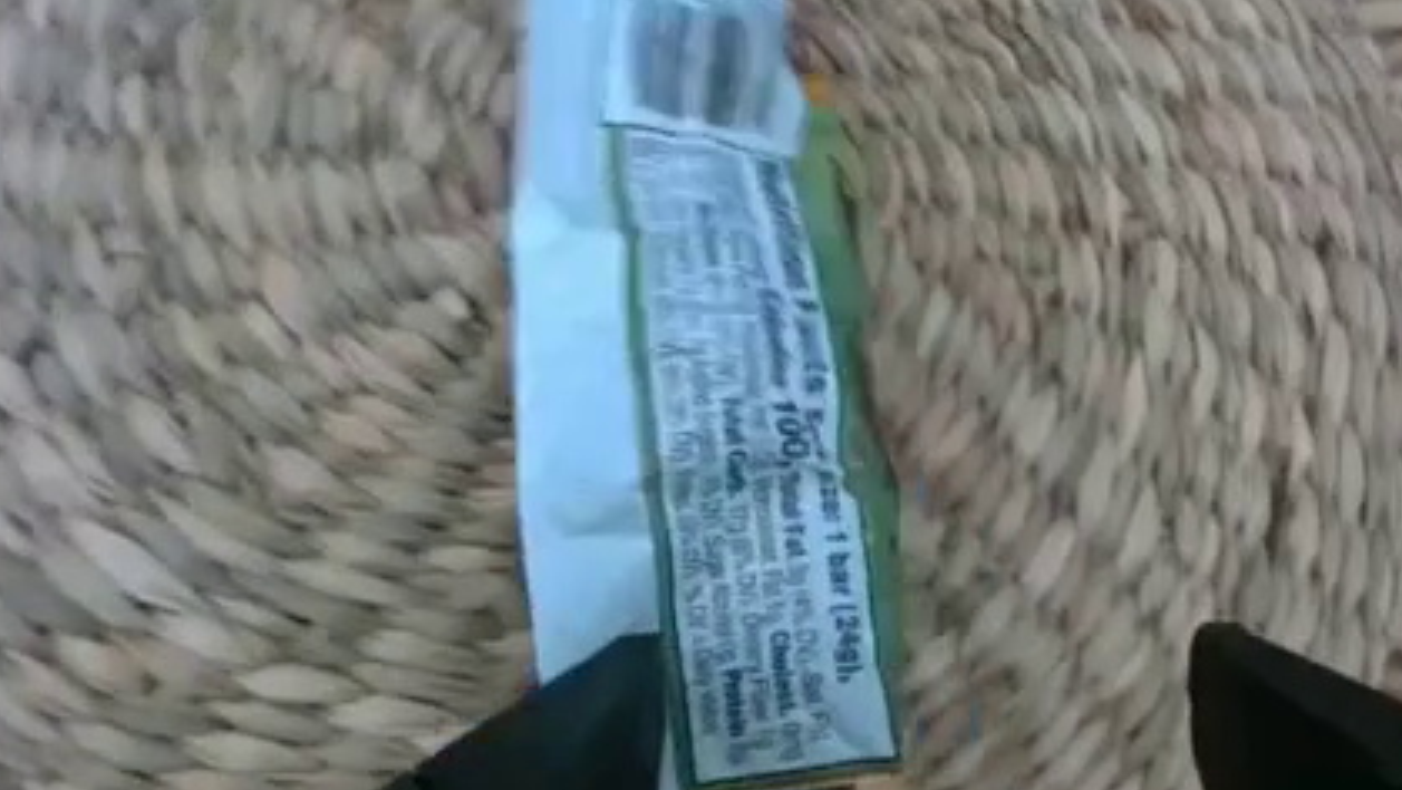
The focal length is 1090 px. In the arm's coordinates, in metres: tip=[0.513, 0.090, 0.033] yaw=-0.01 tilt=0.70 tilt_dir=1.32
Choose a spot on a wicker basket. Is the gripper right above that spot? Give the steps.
Wicker basket: pixel (138, 363)
Where the gripper would land: (857, 694)
Error right in the image ≈ -0.088 m
Error up in the image ≈ 0.037 m
Image right, in the arm's axes = (cos(yaw), sin(yaw)) = (cos(-0.01), sin(-0.01)) = (1.000, -0.010)
Image up, in the arm's axes = (-sin(yaw), cos(yaw)) = (0.010, 1.000)
Move = error right × image right + error up × image up = -0.088 × (1.000, -0.010) + 0.037 × (0.010, 1.000) = (-0.088, 0.038) m
New position = tip + move = (0.513, 0.090) + (-0.088, 0.038) = (0.425, 0.128) m
Length of the move = √((-0.088)² + 0.038²) = 0.096 m
Lined up (within 0.02 m)? 0.096 ≥ 0.02, so no
